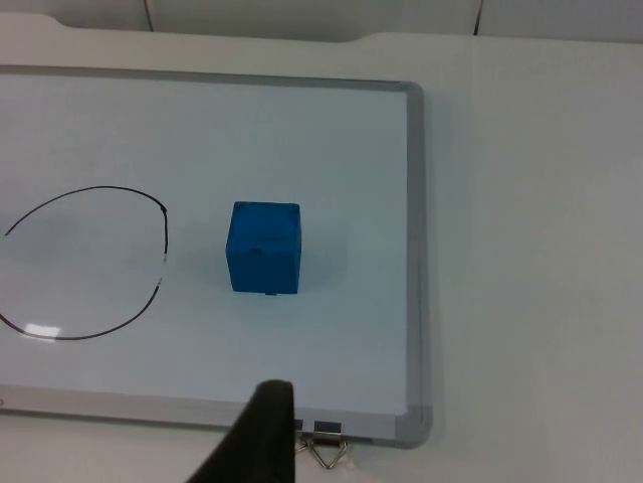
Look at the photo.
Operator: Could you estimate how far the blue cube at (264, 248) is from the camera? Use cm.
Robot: 42.6 centimetres.
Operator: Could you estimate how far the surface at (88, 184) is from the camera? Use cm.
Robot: 54.8 centimetres.
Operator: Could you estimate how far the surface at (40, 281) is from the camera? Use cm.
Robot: 47.8 centimetres.
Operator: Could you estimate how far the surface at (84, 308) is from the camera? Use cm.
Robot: 46.1 centimetres.
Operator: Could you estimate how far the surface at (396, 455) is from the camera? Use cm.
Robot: 39.1 centimetres.
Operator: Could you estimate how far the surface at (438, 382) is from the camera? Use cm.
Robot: 42.3 centimetres.
